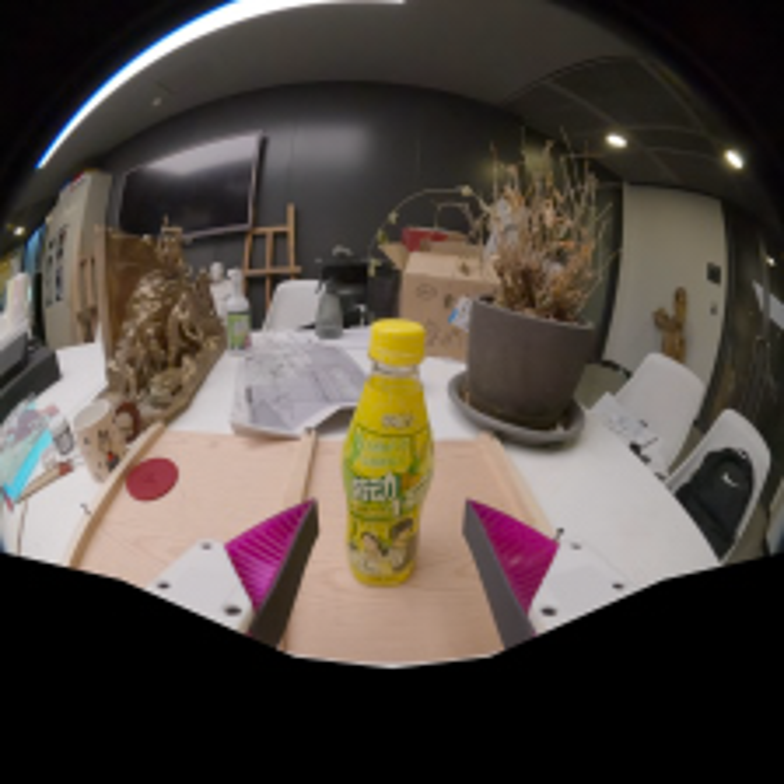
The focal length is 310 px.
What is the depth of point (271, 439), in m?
0.434
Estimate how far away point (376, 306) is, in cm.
203.7
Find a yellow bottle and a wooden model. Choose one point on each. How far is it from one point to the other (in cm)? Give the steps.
Yellow bottle: pixel (386, 449), depth ~ 17.7 cm
Wooden model: pixel (162, 327), depth ~ 51.9 cm
Offset in the image plane ~ 53.1 cm
Depth offset = 51.9 - 17.7 = 34.2 cm
Total distance = sqrt(offset in the image plane**2 + depth offset**2) = sqrt(53.1**2 + 34.2**2) = 63.2 cm
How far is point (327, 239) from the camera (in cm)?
215.8
